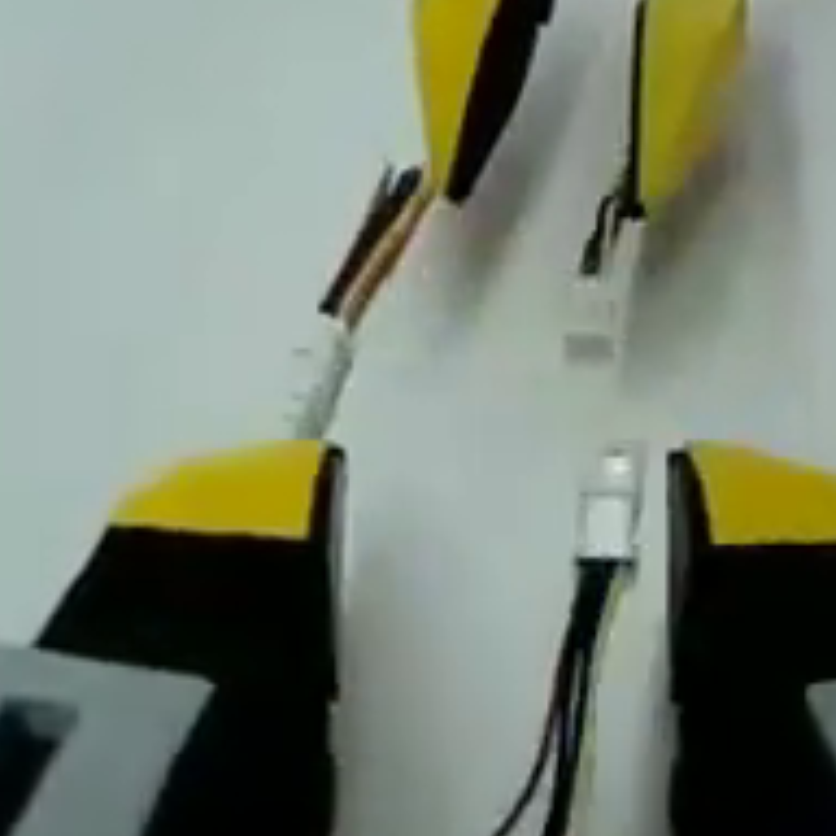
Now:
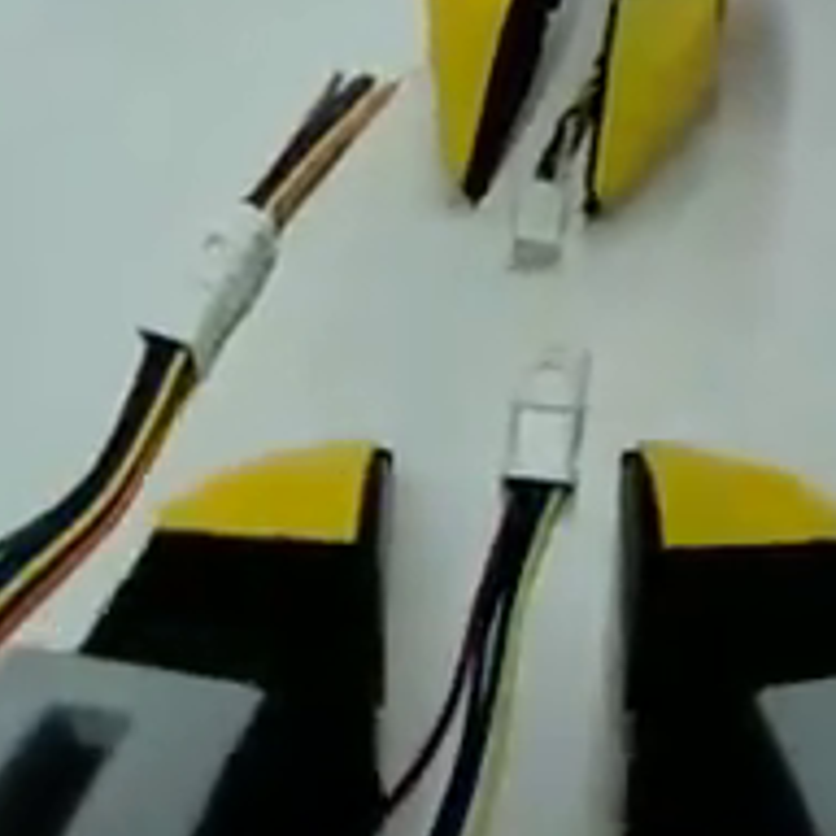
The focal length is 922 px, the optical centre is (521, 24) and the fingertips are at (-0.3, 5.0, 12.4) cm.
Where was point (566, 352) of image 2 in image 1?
[628, 441]
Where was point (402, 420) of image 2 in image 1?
[467, 499]
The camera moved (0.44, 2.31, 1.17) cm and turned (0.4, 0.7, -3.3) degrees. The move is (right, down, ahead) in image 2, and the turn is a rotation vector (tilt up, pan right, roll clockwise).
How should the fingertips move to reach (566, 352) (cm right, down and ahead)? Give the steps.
Match in image 1: (628, 441)
Lens distortion: too large to triangulate
Depth by eye ≈ 14.7 cm
Right of the camera ≈ 0.7 cm
Down from the camera ≈ 5.5 cm
Offset = (right, down, depth) - fingertips = (0.7, 5.5, 14.7) - (-0.3, 5.0, 12.4) = (1.0, 0.5, 2.3) cm
Would the fingertips close on that exact spot? no
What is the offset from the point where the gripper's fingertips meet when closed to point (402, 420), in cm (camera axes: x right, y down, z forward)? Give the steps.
Match in image 1: (467, 499)
Lens distortion: too large to triangulate
Depth by eye ≈ 13.5 cm
Right of the camera ≈ -1.9 cm
Down from the camera ≈ 6.2 cm
Offset = (right, down, depth) - fingertips = (-1.9, 6.2, 13.5) - (-0.3, 5.0, 12.4) = (-1.6, 1.2, 1.1) cm
Would the fingertips close on that exact spot? maybe
